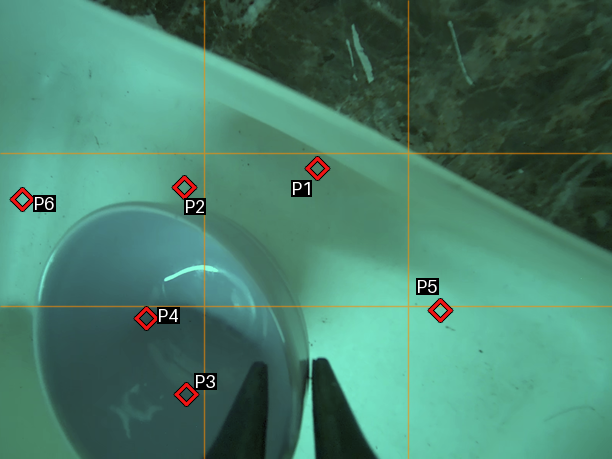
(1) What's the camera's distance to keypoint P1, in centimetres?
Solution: 13.2
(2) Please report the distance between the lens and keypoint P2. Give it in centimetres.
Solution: 14.7
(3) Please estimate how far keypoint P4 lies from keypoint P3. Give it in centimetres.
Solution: 4.1
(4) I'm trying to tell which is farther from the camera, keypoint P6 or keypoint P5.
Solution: keypoint P6
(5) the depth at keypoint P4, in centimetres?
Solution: 12.7
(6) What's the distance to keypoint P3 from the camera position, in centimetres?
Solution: 12.6
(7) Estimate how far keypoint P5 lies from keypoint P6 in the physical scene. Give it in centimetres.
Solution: 28.3
